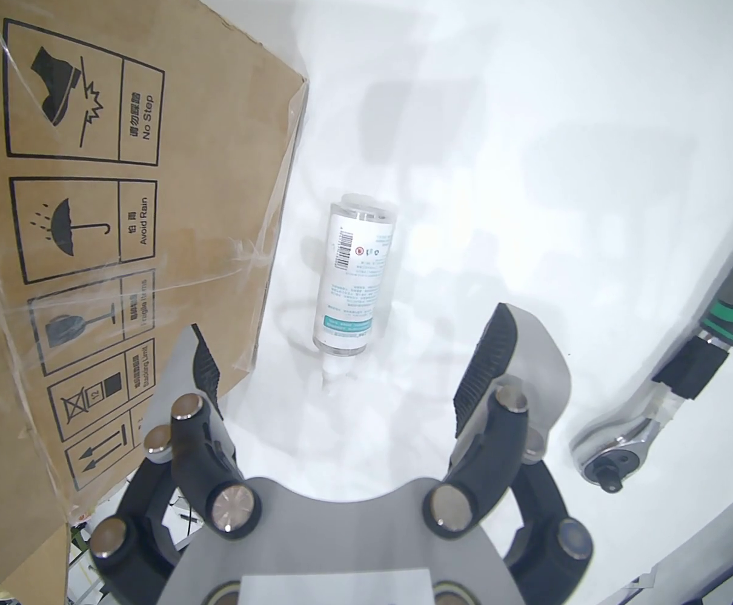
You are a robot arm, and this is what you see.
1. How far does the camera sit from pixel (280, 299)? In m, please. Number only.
0.244
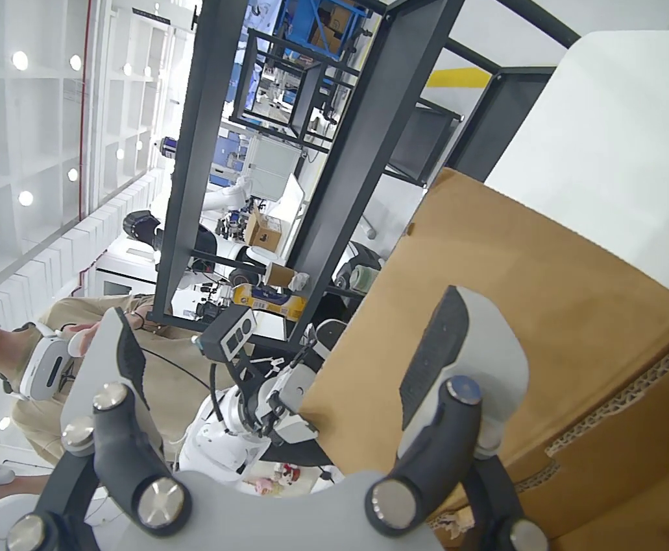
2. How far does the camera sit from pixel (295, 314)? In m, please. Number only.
0.739
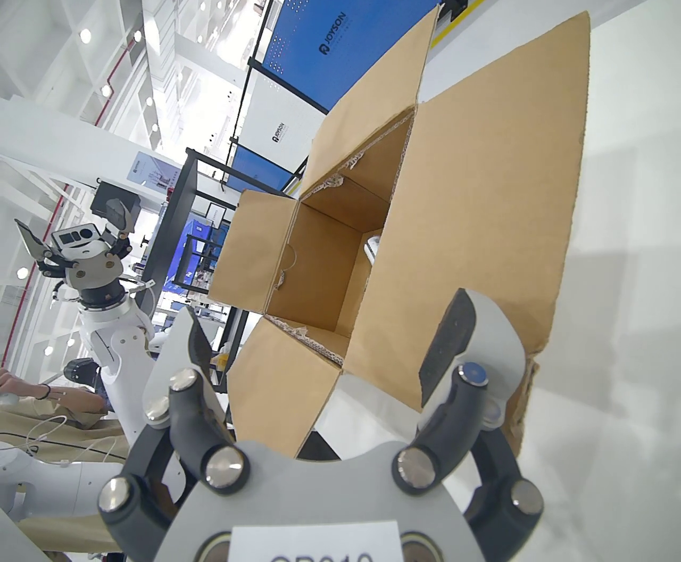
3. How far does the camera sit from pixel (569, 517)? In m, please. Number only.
0.171
